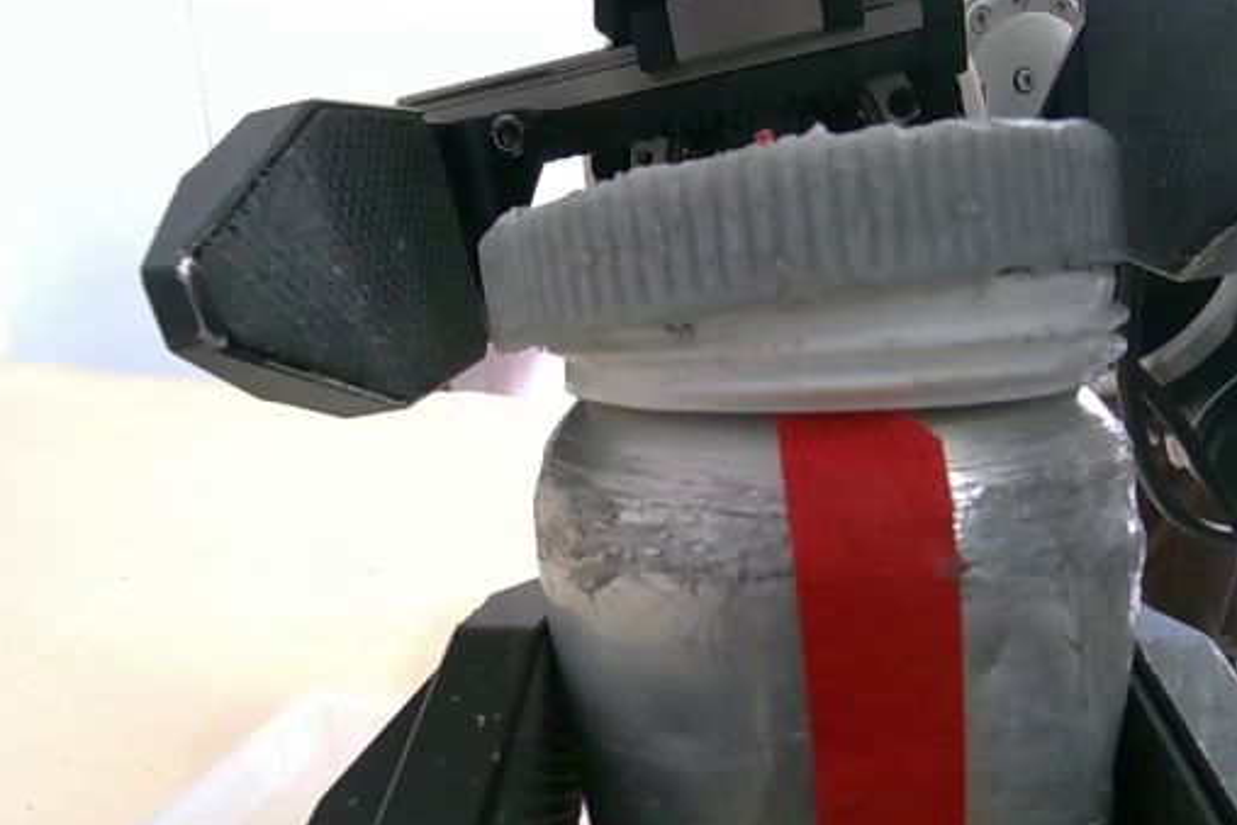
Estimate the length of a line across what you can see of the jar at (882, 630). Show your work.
True size ≈ 4.1 cm
Edges: (559, 653), (1130, 613)
Size in the image = sqrt((1130 - 559)^2 + (653 - 613)^2) = 572 px
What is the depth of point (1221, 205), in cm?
6.6
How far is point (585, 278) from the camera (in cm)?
6.3
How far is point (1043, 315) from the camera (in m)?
0.06
